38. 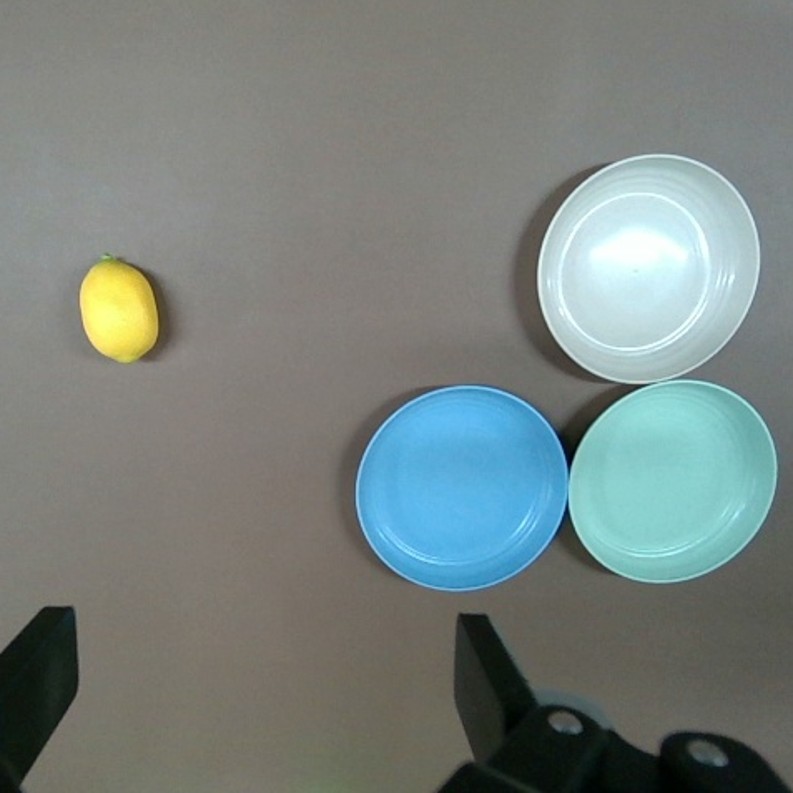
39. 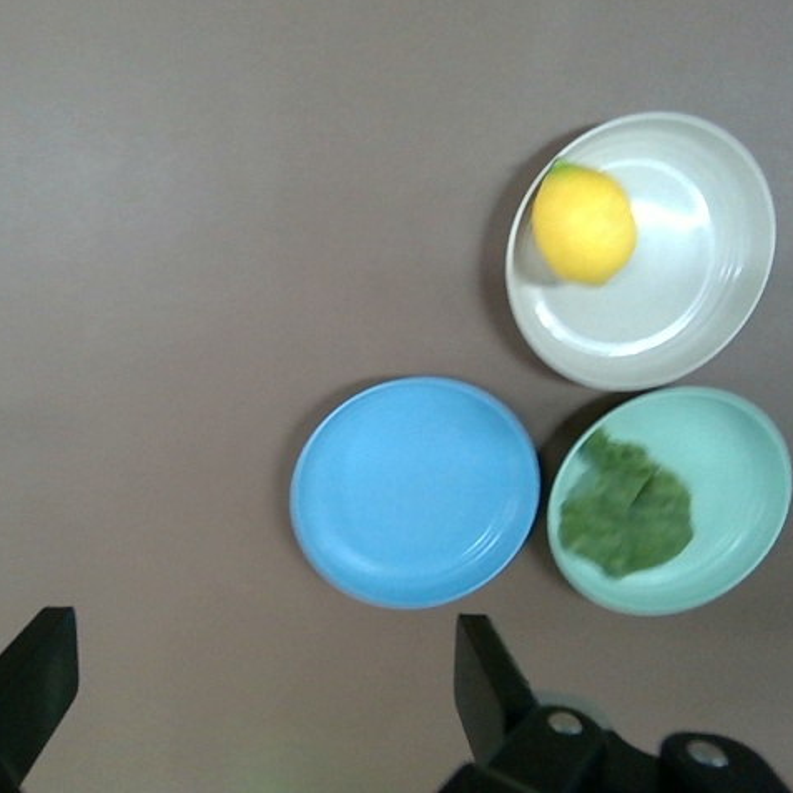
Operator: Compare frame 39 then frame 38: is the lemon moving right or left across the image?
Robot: left
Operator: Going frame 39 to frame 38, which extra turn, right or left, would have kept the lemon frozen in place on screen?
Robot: left
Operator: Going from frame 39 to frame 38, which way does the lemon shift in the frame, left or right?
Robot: left
